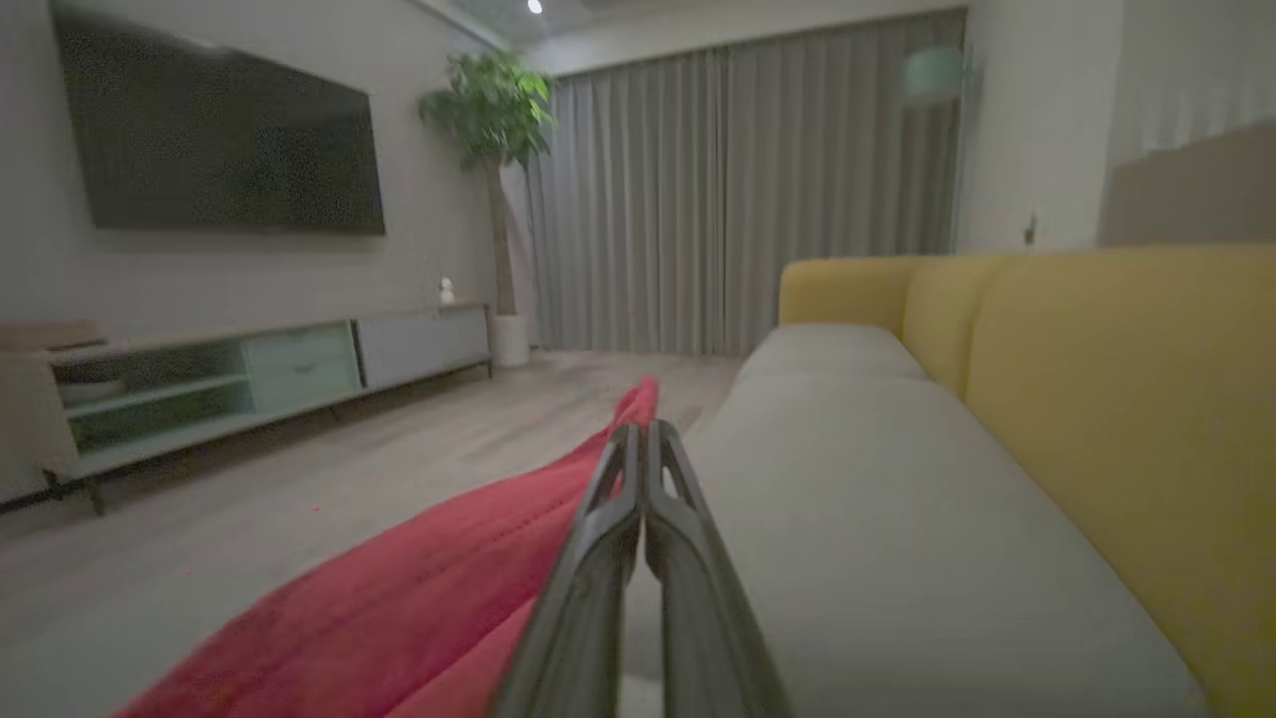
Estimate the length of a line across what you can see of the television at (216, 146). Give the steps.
Real span: about 73.2 cm
Edges: (214, 229), (220, 44)
Apparent span = sqrt((220 - 214)^2 + (229 - 44)^2) = 185 px
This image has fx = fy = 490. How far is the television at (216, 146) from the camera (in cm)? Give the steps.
Depth = focal length * real span / apparent span = 490 * 73.2 / 185 = 193.9 cm
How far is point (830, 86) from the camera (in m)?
3.019
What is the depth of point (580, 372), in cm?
321.5
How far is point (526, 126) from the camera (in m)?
3.140
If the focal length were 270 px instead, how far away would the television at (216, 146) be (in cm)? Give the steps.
Depth = focal length * real span / apparent span = 270 * 73.2 / 185 = 106.8 cm
